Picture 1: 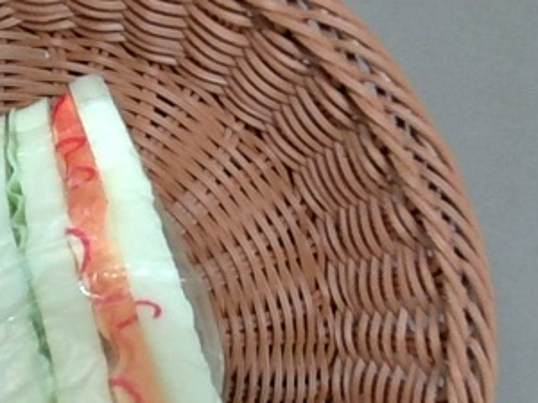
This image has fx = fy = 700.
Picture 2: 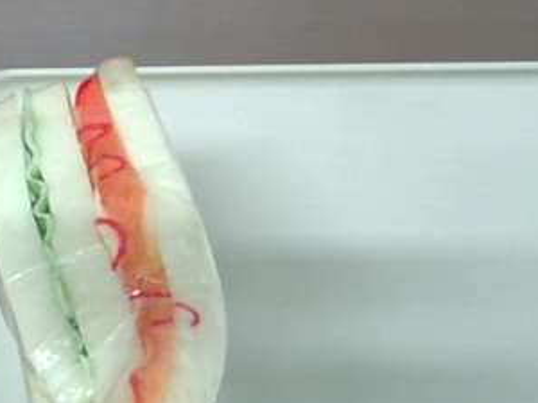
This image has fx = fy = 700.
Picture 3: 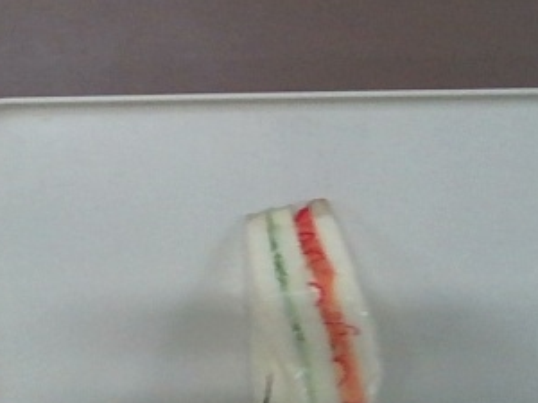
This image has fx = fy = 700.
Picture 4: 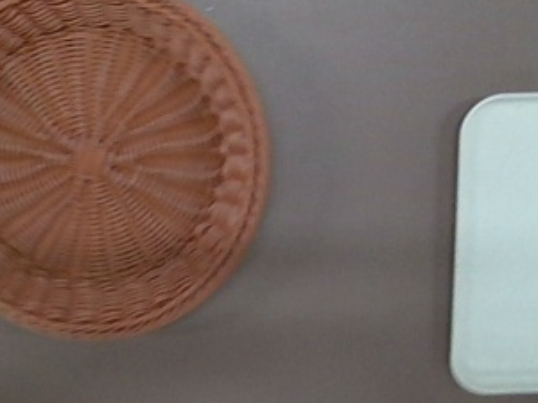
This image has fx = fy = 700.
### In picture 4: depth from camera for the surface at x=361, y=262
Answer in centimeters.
63.0 cm

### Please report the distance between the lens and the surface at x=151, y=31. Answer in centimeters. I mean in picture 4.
55.7 cm

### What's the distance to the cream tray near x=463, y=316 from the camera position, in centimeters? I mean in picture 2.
35.6 cm

